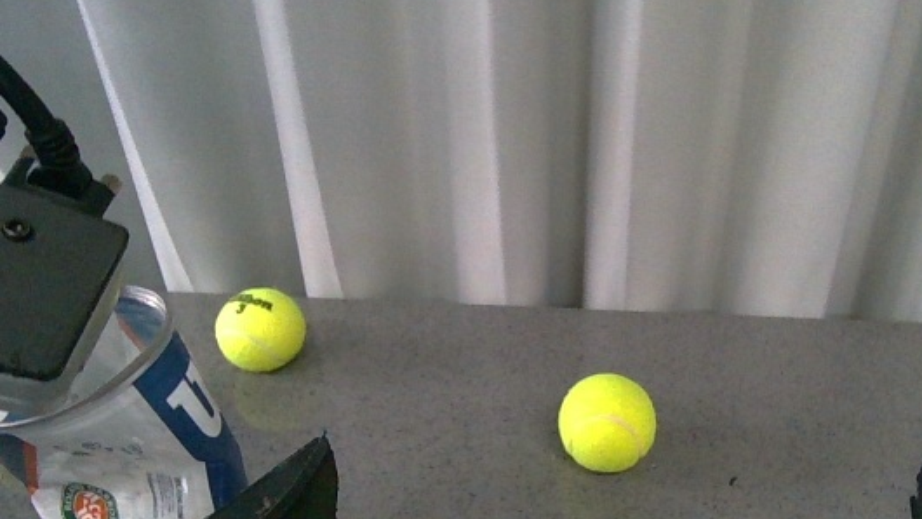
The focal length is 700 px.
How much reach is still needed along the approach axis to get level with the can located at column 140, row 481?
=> About 11.6 centimetres.
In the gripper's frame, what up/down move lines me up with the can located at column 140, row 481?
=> You'd move 11.8 centimetres down.
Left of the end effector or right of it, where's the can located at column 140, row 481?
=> Pretty sure it's left.
